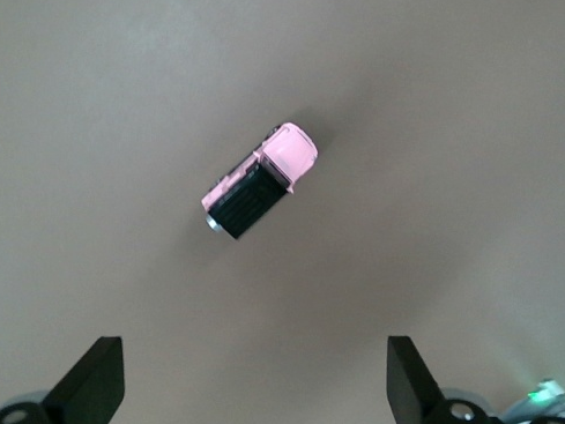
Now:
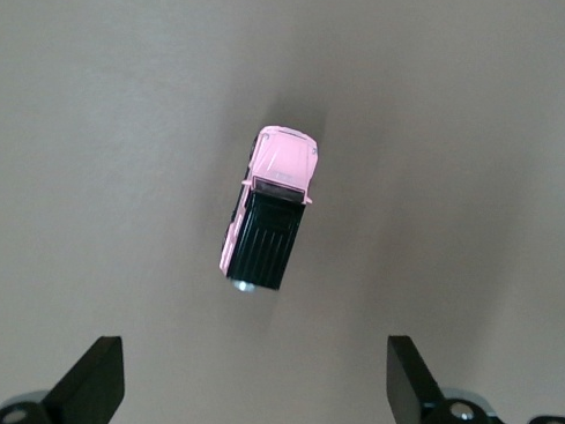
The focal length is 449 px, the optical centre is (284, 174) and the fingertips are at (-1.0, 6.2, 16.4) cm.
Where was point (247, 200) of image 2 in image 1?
[250, 166]
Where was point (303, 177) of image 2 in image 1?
[296, 172]
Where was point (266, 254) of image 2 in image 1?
[242, 210]
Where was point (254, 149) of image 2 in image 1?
[273, 134]
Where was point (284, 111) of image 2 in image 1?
[307, 118]
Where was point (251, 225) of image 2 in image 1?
[243, 185]
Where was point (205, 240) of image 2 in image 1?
[199, 177]
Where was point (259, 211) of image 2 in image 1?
[255, 178]
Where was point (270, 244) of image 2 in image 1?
[249, 205]
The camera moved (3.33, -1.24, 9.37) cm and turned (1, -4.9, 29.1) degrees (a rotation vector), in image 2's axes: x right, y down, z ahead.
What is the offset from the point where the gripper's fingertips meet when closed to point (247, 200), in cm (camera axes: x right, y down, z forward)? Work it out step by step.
Same point in image 1: (250, 166)
Lens distortion: small
With the camera's turn undone = (250, 166) rotated by (-1, 4.9, -29.1) degrees = (289, 181)
Shift in x = 289 − 247 = 42 px
Pixels from centre = 289 − 284 = 5 px
Depth = (focal length × move right − pixels from centre × move ahead) / shift = (449 × 3.33 − 5 × 9.37) / 42 = (1495.17 − 46.85) / 42 = 1448.32 / 42 = 34.5 cm
Right of the camera = (x − centre x) × depth / focal length = (247 − 284) × 34.5 / 449 = -2.8 cm
Down from the camera = (y − centre y) × depth / focal length = (200 − 174) × 34.5 / 449 = 2.0 cm
From the fingertips = (right, down, depth) − fingertips = (-2.8, 2.0, 34.5) − (-1.0, 6.2, 16.4) = (-1.8, -4.2, 18.1) cm
Between the fingers? no
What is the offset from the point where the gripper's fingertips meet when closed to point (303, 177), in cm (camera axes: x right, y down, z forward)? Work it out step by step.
Same point in image 1: (296, 172)
Lens distortion: small
With the camera's turn undone = (296, 172) rotated by (-1, 4.9, -29.1) degrees = (332, 164)
Shift in x = 332 − 303 = 29 px
Pixels from centre = 332 − 284 = 48 px
Depth = (focal length × move right − pixels from centre × move ahead) / shift = (449 × 3.33 − 48 × 9.37) / 29 = (1495.17 − 449.76) / 29 = 1045.41 / 29 = 36.0 cm
Right of the camera = (x − centre x) × depth / focal length = (303 − 284) × 36.0 / 449 = 1.5 cm
Down from the camera = (y − centre y) × depth / focal length = (177 − 174) × 36.0 / 449 = 0.2 cm
From the fingertips = (right, down, depth) − fingertips = (1.5, 0.2, 36.0) − (-1.0, 6.2, 16.4) = (2.5, -6.0, 19.6) cm
Between the fingers? no
